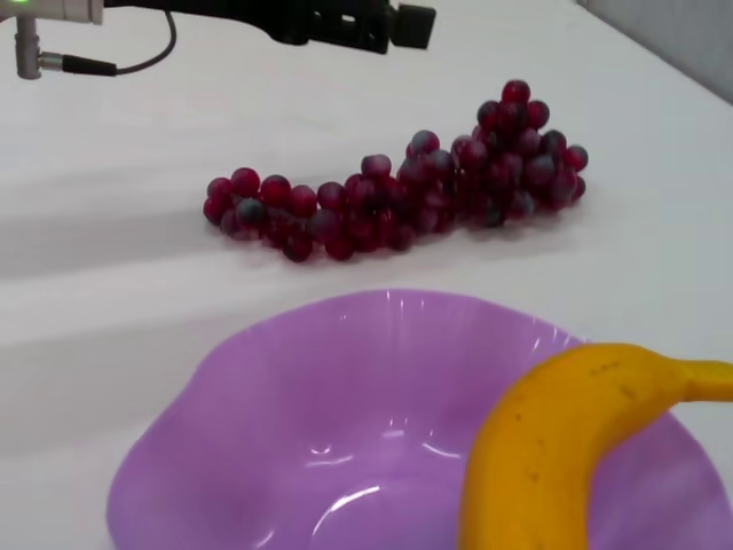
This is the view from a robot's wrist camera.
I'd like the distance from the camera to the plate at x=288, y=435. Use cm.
I'd say 28.6 centimetres.
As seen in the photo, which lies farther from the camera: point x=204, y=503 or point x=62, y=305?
point x=62, y=305
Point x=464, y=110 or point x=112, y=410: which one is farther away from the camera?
Point x=464, y=110 is further.
